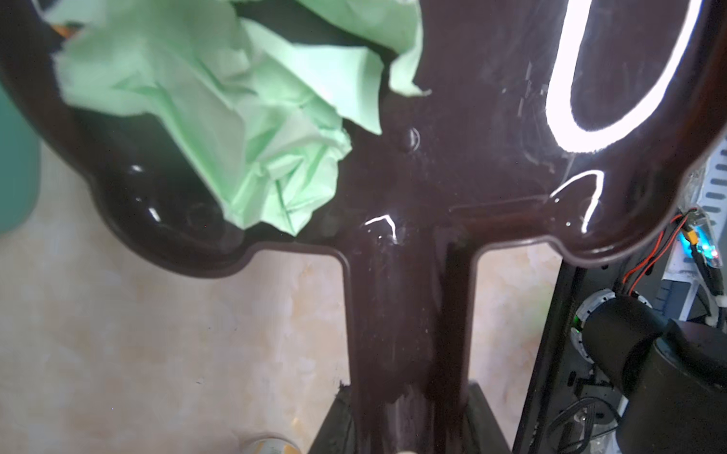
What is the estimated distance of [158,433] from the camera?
0.33 meters

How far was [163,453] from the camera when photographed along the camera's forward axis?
340mm

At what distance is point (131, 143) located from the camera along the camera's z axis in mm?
78

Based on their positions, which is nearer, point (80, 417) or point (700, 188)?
point (700, 188)

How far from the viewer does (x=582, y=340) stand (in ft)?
0.84

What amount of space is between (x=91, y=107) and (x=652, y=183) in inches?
4.88

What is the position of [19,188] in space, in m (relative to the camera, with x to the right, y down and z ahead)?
(-0.244, -0.026, 0.266)

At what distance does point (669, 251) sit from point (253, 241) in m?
0.32

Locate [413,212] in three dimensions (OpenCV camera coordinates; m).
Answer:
(0.013, -0.004, 0.078)

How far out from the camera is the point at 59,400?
331mm

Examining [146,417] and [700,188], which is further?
[146,417]

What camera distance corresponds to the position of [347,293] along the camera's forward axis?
0.08 m

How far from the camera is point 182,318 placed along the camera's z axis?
0.30m

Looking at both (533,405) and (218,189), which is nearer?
(218,189)

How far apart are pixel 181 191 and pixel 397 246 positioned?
5.2cm

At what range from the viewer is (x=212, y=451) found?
1.102ft

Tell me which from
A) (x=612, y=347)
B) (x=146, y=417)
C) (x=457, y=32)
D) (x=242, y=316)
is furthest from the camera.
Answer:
(x=146, y=417)

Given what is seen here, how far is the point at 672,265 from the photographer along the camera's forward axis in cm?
25.2

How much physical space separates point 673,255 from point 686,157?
0.26 metres

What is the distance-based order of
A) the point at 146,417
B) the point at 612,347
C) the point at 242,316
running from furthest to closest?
the point at 146,417
the point at 242,316
the point at 612,347

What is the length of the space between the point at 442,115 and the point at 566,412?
1.090 feet

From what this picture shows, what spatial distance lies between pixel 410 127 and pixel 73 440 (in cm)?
43.8

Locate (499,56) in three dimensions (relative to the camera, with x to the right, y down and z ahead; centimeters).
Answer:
(3.1, -3.6, 6.9)
